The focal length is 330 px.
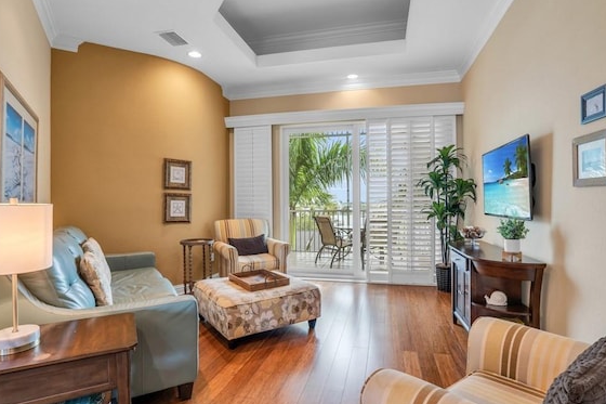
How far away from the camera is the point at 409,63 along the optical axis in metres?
4.21

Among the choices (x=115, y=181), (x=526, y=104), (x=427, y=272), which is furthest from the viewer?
(x=427, y=272)

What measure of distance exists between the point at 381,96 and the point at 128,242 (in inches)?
147

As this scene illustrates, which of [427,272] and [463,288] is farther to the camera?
[427,272]

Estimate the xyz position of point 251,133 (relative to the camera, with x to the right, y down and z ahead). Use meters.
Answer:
(-0.79, -1.05, 5.17)

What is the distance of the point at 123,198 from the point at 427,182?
12.1 feet

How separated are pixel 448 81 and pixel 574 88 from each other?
2.75 metres

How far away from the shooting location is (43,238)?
4.85ft

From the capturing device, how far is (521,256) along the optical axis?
7.82 ft

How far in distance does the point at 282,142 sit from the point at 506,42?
3.13m

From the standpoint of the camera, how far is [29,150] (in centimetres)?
263

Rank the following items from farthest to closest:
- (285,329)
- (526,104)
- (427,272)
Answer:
(427,272) > (285,329) > (526,104)

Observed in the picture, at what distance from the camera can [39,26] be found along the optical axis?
292 cm

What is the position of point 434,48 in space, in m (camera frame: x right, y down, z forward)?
(1.50, -1.74, 3.81)

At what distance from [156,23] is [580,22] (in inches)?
132

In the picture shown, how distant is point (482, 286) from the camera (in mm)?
2622

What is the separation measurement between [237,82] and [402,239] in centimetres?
325

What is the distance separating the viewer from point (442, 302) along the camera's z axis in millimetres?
3789

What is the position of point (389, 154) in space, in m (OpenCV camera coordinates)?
(1.19, -0.65, 4.60)

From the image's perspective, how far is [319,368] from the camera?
92.5 inches

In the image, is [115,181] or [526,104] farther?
[115,181]

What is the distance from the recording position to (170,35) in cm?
352

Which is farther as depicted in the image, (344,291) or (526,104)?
(344,291)
